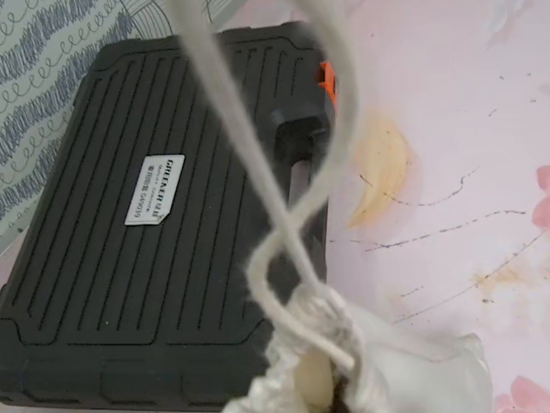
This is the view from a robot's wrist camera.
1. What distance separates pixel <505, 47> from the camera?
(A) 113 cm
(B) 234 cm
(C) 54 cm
(C) 54 cm
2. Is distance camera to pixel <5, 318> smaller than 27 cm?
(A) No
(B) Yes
(A) No
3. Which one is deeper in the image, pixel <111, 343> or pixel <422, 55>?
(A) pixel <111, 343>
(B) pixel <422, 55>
(B) pixel <422, 55>
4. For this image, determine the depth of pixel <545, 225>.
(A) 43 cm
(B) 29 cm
(A) 43 cm
